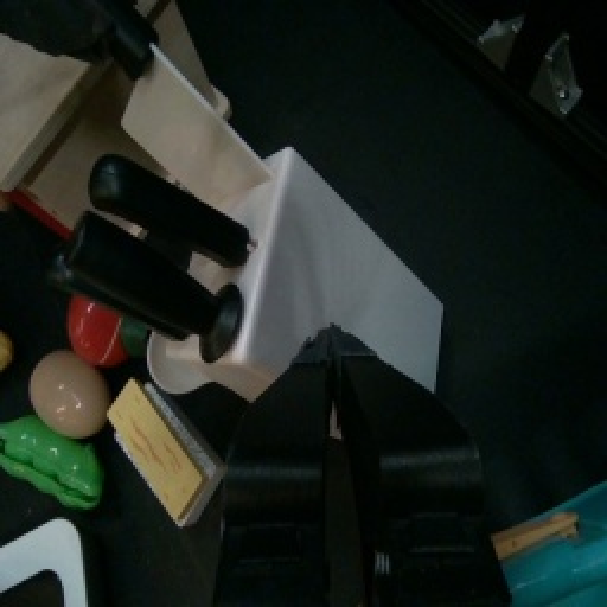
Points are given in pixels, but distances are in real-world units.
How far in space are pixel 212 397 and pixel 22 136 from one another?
0.17m

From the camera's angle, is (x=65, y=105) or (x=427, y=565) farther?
(x=65, y=105)

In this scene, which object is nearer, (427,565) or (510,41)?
(427,565)

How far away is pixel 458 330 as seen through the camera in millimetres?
256

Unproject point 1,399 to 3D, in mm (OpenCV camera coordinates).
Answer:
(-253, 61, 306)

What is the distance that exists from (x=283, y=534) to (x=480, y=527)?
0.04 metres

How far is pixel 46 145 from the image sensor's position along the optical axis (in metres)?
0.22

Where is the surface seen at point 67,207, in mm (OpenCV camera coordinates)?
(-167, -50, 259)

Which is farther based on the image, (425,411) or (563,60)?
(563,60)

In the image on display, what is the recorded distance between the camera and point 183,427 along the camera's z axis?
255mm

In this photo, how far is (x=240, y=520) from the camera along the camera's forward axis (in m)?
0.07

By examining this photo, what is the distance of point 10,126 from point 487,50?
1.090 feet

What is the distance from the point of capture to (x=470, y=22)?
29.5 cm

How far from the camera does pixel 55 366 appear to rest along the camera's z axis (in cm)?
26.3

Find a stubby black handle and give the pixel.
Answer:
[197,216]

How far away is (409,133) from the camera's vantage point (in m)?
0.30

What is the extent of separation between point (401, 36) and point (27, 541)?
40.8 centimetres

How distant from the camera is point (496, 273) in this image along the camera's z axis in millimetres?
261
